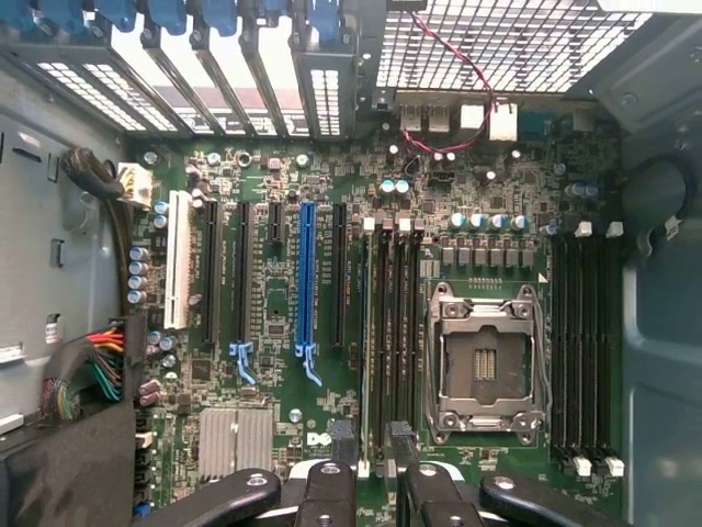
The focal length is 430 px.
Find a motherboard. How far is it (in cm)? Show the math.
Position in the image: (374, 282)
Edges: (150, 332), (619, 312)
Span in pixels = √((619 − 150)² + (332 − 312)²) = 469 px
Real span ≈ 30.9 cm
Distance from the camera = focal length × real span / span in pixels = 430 × 30.9 / 469 = 28.3 cm
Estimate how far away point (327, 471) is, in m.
0.11
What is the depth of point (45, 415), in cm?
21.0
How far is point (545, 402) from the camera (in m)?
0.28
